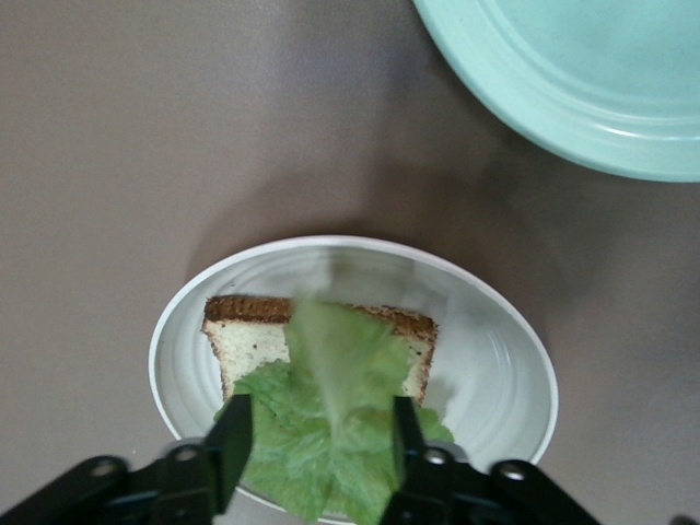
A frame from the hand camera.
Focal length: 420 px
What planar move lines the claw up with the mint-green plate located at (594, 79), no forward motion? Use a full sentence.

Pointing the fingers straight at the mint-green plate located at (594, 79) calls for a shift of 88 millimetres right and 122 millimetres up.

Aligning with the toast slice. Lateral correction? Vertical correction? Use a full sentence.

Centering the claw on the toast slice means moving it 39 millimetres left and 28 millimetres up.

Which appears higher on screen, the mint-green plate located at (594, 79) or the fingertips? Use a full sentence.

In the 2D image, the mint-green plate located at (594, 79) appears higher than the fingertips.

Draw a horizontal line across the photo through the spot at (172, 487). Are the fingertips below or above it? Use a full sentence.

The fingertips appear above the spot at (172, 487) in the photo.

